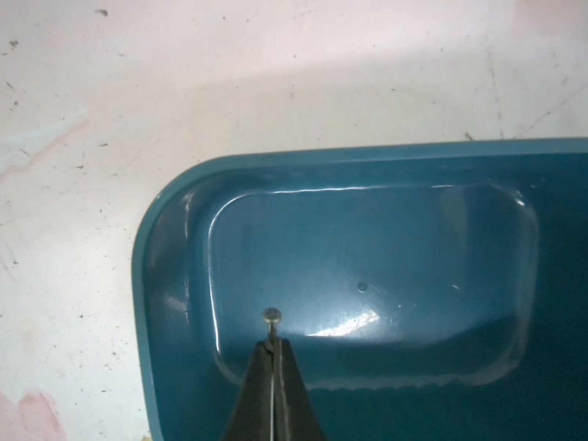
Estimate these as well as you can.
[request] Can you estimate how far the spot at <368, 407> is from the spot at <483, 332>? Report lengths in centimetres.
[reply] 9.5 centimetres
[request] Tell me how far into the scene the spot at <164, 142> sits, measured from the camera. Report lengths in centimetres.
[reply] 15.6 centimetres
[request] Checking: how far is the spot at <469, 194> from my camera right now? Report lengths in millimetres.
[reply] 170 millimetres
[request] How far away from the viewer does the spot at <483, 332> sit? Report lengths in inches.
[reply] 7.4 inches
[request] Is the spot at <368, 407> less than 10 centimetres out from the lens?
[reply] nope
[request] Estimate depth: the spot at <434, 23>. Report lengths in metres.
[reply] 0.155 metres
